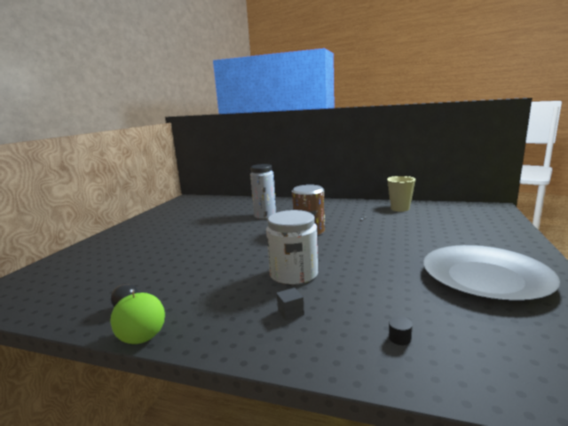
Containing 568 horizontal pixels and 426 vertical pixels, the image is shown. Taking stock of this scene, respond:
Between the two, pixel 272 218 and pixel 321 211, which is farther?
pixel 321 211

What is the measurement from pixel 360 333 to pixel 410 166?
26.90 inches

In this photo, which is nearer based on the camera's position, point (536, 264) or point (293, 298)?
point (293, 298)

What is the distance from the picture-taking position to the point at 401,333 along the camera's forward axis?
0.455 metres

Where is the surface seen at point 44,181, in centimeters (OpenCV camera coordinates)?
(-54.3, -7.2, 80.9)

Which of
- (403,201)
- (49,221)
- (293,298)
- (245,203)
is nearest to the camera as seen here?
(293,298)

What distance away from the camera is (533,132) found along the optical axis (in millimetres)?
2204

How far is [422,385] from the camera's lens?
39.5 cm

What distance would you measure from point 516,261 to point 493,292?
0.120 meters

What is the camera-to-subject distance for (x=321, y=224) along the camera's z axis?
2.745 ft

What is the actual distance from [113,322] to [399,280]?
453mm

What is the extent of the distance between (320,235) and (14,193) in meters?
0.665

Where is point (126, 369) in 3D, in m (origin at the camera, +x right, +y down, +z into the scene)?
(-0.213, 0.212, 0.482)

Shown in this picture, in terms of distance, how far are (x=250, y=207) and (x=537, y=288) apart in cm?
75.7

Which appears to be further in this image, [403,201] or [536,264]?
[403,201]

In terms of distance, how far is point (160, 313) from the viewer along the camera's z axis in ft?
1.614

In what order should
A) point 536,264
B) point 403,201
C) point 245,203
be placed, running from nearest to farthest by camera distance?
point 536,264 → point 403,201 → point 245,203

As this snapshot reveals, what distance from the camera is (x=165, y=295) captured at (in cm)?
61.9

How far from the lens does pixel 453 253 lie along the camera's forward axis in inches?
26.74

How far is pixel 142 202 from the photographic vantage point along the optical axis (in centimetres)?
111.9

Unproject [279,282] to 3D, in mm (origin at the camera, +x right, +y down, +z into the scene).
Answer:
(-9, 124, 635)

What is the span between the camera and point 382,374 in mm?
415

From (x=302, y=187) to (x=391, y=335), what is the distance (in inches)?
17.72
